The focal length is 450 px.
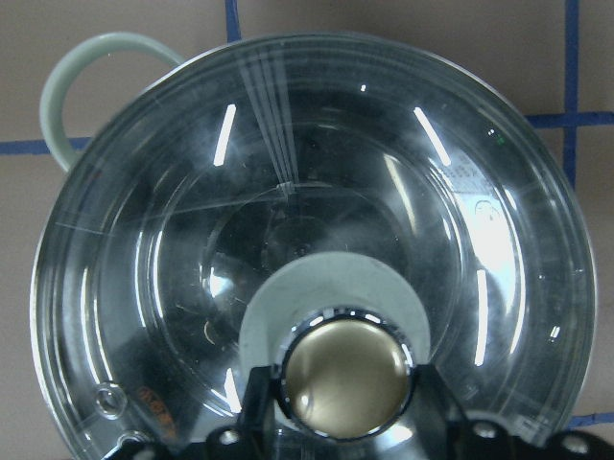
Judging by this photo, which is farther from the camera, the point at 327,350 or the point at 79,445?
the point at 79,445

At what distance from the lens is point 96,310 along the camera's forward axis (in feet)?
0.662

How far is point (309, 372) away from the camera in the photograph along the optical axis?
5.91 inches

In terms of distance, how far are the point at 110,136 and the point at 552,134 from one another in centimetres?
27.9

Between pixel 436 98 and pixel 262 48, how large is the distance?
2.98 inches

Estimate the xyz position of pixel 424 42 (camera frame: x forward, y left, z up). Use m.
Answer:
(0.293, -0.072, 0.122)

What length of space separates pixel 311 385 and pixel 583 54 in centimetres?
28.8

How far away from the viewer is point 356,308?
0.501 ft

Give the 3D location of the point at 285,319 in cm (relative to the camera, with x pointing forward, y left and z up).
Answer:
(17.2, 1.1, -3.5)

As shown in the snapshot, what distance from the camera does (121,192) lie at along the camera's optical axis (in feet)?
0.653

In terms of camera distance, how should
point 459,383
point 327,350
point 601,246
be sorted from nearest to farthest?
point 327,350
point 459,383
point 601,246

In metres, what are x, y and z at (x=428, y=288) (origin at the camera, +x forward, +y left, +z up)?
(0.242, -0.061, -0.033)

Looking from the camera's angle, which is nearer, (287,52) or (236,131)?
(287,52)

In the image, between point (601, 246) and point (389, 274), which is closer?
point (389, 274)

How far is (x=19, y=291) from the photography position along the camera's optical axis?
32.2cm

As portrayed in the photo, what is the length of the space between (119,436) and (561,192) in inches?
8.56

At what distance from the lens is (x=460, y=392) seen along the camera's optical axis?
223 millimetres

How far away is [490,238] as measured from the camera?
21.7 centimetres

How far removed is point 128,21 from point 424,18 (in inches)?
7.51

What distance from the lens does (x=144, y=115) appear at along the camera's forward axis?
18.6cm

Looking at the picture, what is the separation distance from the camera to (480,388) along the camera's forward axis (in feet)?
0.713

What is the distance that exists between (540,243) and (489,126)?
0.058 m

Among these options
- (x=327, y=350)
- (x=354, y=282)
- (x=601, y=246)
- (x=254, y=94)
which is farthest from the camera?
(x=601, y=246)
